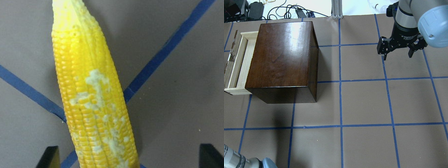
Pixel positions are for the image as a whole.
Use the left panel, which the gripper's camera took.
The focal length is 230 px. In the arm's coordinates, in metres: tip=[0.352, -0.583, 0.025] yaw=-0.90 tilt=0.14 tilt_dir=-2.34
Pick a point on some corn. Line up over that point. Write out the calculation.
Corn: at (94, 106)
Where the gripper would land: (126, 144)
Error right in the picture ≈ -0.022 m
Error up in the picture ≈ 0.032 m
Picture right, in the arm's axes = (cos(yaw), sin(yaw)) = (cos(-0.90), sin(-0.90)) = (0.622, -0.783)
Picture up, in the arm's axes = (-sin(yaw), cos(yaw)) = (0.783, 0.622)
Move = error right · picture right + error up · picture up = -0.022 · (0.622, -0.783) + 0.032 · (0.783, 0.622) = (0.011, 0.037) m
New position = tip + move = (0.352, -0.583) + (0.011, 0.037) = (0.363, -0.546) m
Length of the move = √(0.011² + 0.037²) = 0.039 m
Lined up before the move (within 0.02 m)? 0.039 ≥ 0.02, so no
